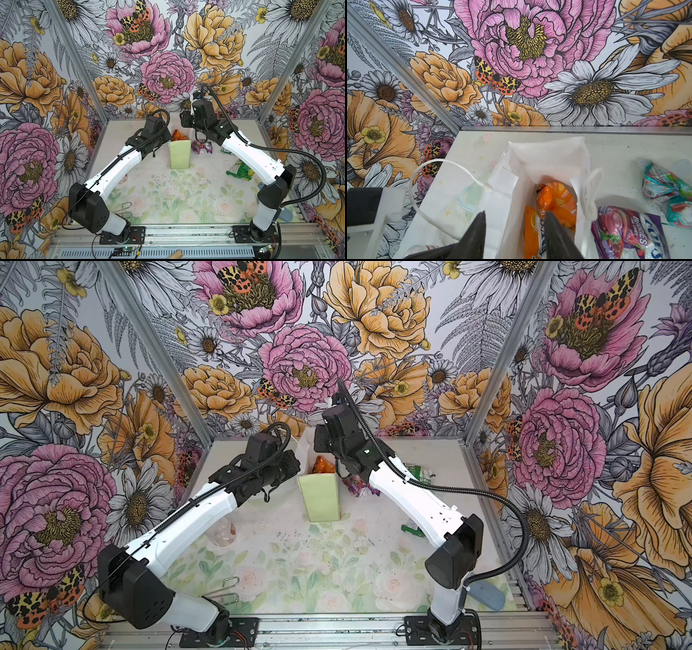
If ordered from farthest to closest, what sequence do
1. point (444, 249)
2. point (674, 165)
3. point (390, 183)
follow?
point (390, 183) > point (674, 165) > point (444, 249)

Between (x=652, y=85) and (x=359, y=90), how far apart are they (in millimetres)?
821

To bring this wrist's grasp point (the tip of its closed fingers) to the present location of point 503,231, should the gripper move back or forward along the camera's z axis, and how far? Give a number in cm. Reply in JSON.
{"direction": "forward", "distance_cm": 11.6}

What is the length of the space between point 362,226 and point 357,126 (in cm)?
49.0

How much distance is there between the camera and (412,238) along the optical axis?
1.561 ft

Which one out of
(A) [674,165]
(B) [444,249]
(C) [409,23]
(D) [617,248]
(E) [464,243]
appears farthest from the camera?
(C) [409,23]

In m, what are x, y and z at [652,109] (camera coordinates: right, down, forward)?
(0.365, -0.052, 0.416)

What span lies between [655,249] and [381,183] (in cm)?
76.0

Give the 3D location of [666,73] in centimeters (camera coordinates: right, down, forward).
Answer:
(32.4, -11.5, 34.0)

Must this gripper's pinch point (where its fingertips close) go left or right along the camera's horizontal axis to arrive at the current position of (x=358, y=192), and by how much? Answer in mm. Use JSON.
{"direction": "left", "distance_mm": 143}

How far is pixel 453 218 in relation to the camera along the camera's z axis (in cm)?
47.2

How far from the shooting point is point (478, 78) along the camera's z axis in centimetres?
49.6

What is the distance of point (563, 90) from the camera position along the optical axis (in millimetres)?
441

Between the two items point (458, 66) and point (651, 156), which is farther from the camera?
point (458, 66)

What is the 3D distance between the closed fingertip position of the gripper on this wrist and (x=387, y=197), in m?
0.132

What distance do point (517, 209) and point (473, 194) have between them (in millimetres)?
304

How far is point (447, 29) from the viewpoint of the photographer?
0.394 metres

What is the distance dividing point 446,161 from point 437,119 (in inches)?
7.78

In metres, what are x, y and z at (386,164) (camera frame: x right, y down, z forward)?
(-0.478, 0.118, 0.498)

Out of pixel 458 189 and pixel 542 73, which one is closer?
pixel 542 73

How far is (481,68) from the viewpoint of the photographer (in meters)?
0.459

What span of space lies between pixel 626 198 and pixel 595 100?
25.6 cm

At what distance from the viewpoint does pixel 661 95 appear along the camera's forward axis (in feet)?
1.252

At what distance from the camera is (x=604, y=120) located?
1.619 feet

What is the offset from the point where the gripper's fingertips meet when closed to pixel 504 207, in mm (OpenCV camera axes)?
(-19, 57, 126)

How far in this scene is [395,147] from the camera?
1.712 ft
